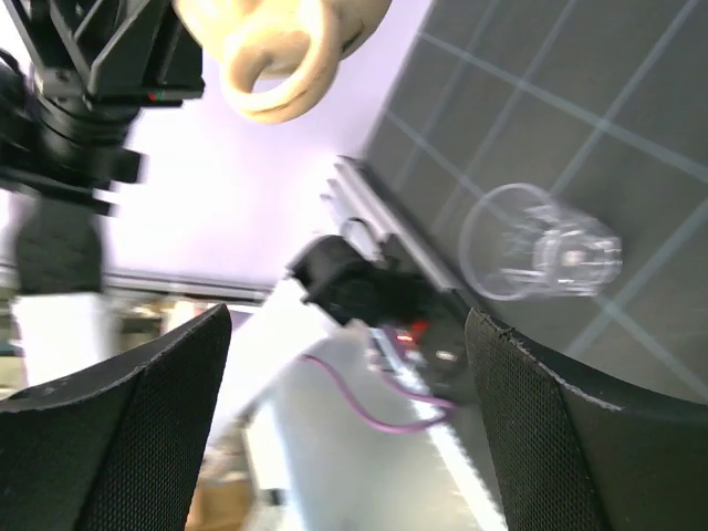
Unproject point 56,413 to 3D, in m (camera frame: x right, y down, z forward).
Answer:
(-0.044, 0.022, 0.063)

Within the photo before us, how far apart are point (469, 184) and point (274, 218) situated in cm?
38.3

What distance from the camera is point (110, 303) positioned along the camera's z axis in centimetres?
33.2

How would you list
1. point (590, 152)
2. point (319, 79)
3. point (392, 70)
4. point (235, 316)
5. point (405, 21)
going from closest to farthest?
1. point (319, 79)
2. point (590, 152)
3. point (405, 21)
4. point (392, 70)
5. point (235, 316)

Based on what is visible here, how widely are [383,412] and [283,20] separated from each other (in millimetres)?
465

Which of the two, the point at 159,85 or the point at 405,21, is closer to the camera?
the point at 159,85

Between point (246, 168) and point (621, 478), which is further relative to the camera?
point (246, 168)

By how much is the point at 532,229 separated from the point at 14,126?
0.39 meters

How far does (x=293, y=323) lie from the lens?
423 millimetres

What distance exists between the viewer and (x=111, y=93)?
0.21 meters

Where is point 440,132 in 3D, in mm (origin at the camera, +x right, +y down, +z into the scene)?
(101, -158, 515)

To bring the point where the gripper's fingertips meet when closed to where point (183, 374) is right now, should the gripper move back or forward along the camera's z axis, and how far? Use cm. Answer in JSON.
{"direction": "back", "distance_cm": 4.1}

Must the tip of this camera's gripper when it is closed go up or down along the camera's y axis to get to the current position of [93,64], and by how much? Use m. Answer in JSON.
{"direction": "up", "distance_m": 0.109}

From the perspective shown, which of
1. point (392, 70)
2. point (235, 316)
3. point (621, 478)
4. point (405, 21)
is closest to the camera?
point (621, 478)

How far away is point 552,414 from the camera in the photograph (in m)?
0.09

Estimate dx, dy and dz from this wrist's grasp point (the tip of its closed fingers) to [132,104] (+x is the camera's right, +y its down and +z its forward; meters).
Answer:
(-0.116, -0.103, 0.079)

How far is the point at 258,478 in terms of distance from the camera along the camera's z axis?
82.6 cm

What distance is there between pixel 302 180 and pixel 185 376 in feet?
2.09

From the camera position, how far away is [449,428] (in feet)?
1.45

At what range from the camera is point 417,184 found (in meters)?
0.54

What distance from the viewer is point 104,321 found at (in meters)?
0.33

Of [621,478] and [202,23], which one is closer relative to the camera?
[621,478]

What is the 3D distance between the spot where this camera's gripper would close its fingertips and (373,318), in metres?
0.29

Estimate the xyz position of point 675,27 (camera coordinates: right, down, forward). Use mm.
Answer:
(232, -173, 311)

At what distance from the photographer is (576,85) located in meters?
0.37

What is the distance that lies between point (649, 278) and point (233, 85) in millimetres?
300
